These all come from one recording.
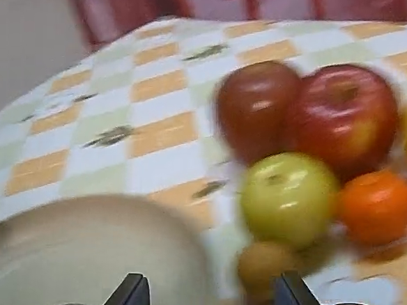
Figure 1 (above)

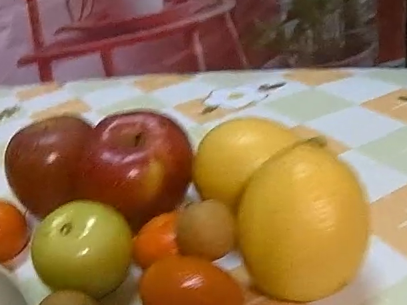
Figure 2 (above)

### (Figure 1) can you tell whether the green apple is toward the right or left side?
Right

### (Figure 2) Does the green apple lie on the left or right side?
Left

